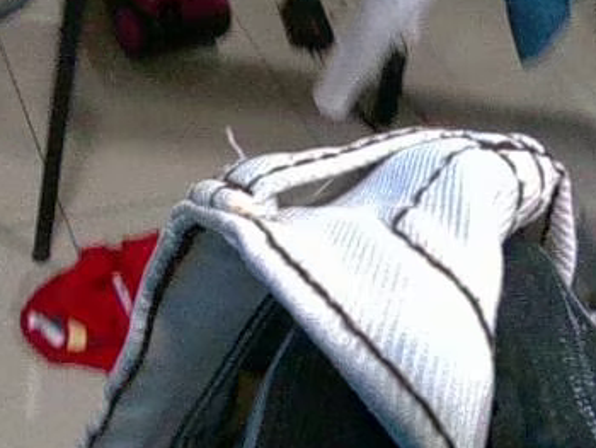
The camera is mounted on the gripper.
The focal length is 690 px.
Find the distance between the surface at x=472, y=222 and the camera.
70mm

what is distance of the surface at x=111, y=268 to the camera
1090mm

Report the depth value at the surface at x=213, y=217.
73mm

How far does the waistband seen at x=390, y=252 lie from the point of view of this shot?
63mm

